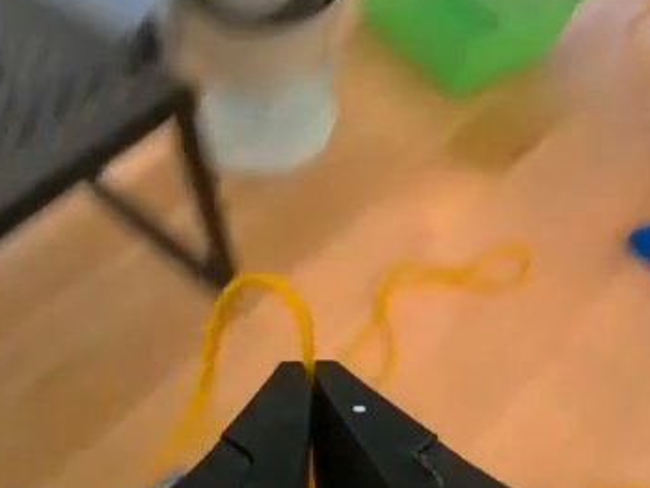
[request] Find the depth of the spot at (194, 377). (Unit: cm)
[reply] I'd estimate 32.5 centimeters.
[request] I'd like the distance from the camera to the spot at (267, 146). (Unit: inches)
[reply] The camera is 16.6 inches from the spot at (267, 146).
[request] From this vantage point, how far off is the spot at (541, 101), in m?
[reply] Somewhere near 0.465 meters.
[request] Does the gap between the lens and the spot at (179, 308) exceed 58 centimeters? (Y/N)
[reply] N
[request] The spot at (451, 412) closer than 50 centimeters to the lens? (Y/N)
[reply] Y
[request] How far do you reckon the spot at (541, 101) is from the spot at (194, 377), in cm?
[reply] Best guess: 31.9 centimeters.
